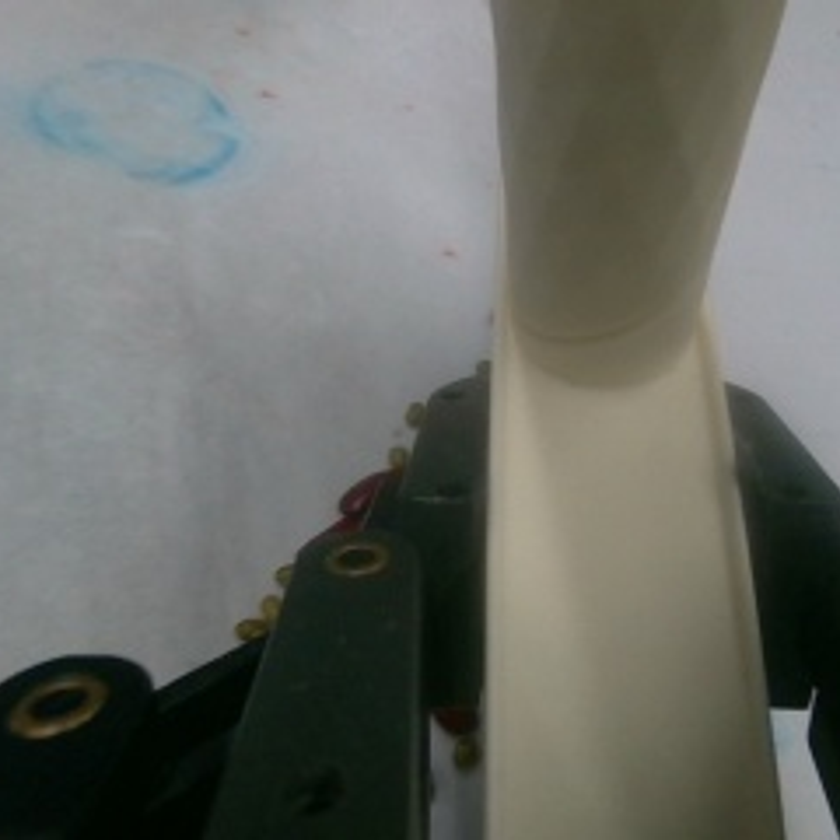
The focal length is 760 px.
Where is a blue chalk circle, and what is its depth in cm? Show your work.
Position in the image: (124, 113)
Opposite edges: (48, 81), (233, 155)
Span in the image = √((233 − 48)² + (155 − 81)²) = 199 px
Actual span ≈ 4.9 cm
Depth = focal length × actual span / span in the image = 760 × 4.9 / 199 = 18.7 cm
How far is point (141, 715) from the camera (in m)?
0.058
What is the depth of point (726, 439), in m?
0.091
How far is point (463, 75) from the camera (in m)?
0.252
